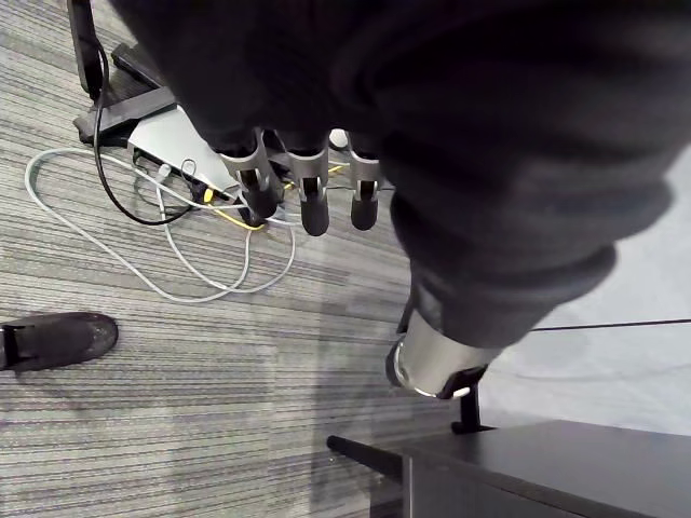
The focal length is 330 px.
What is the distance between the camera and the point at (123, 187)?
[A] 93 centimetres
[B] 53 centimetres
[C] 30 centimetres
B
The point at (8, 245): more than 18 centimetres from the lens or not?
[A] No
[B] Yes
B
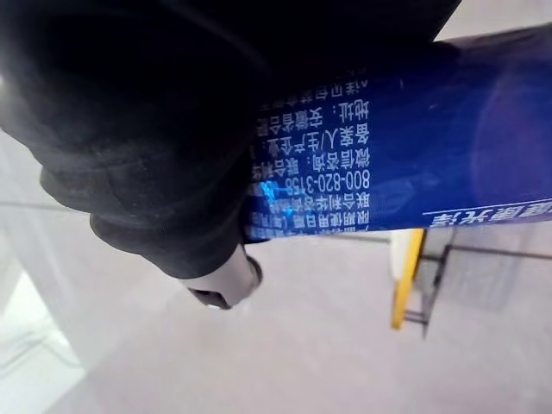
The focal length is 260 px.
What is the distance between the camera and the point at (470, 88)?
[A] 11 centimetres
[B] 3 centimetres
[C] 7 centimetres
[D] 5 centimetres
C
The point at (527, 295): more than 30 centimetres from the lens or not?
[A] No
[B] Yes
B
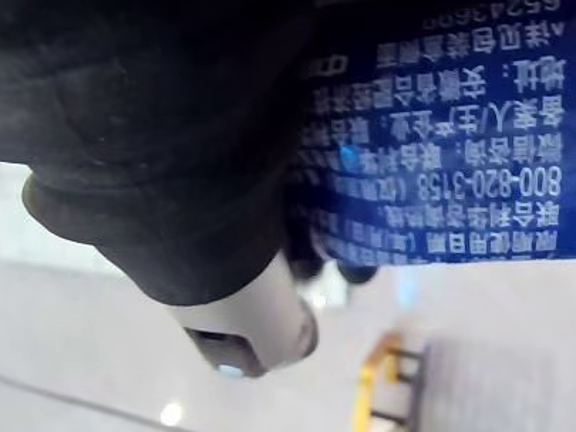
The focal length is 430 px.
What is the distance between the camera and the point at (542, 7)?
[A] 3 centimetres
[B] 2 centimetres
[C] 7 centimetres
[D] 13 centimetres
C
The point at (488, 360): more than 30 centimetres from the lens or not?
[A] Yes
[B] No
A
